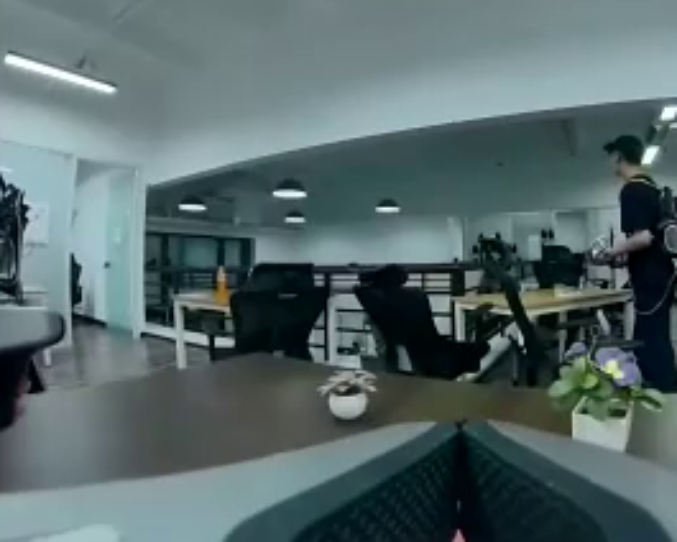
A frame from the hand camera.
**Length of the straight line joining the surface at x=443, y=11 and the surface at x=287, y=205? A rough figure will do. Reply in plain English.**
My estimate is 3.3 meters.

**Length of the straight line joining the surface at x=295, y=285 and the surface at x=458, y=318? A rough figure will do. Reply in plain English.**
My estimate is 1.3 meters.

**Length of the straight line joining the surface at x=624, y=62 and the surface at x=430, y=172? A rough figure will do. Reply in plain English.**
My estimate is 3.1 meters.

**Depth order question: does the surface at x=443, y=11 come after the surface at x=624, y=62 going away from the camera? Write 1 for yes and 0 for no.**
1

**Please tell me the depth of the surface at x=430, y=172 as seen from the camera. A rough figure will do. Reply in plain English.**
The camera is 4.9 meters from the surface at x=430, y=172.

